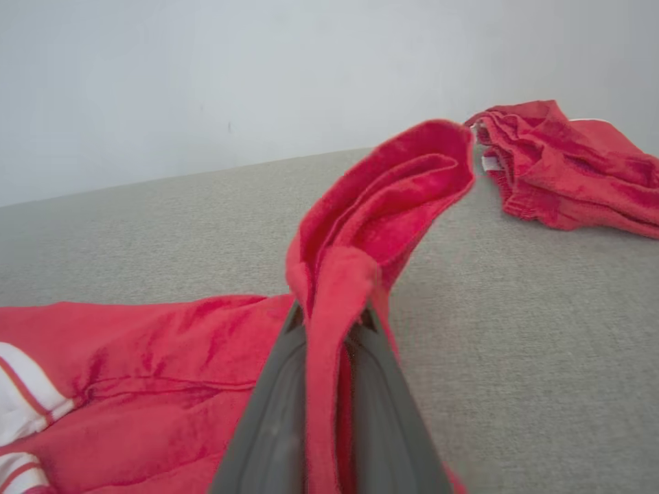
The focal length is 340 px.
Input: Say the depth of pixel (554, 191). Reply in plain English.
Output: From the viewpoint of this photo, pixel (554, 191) is 8.5 inches away.
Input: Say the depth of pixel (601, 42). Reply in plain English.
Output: From the viewpoint of this photo, pixel (601, 42) is 19.2 inches away.
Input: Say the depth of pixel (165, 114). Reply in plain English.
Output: From the viewpoint of this photo, pixel (165, 114) is 22.8 inches away.
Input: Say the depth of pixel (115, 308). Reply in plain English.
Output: From the viewpoint of this photo, pixel (115, 308) is 8.8 inches away.
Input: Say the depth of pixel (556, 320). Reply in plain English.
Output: From the viewpoint of this photo, pixel (556, 320) is 7.1 inches away.
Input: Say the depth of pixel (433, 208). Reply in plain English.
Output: From the viewpoint of this photo, pixel (433, 208) is 4.7 inches away.
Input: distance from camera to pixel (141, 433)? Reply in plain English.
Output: Looking through the camera, pixel (141, 433) is about 6.2 inches away.
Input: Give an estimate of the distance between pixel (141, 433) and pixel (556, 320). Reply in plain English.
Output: The segment joining pixel (141, 433) and pixel (556, 320) has a length of 8.9 inches.
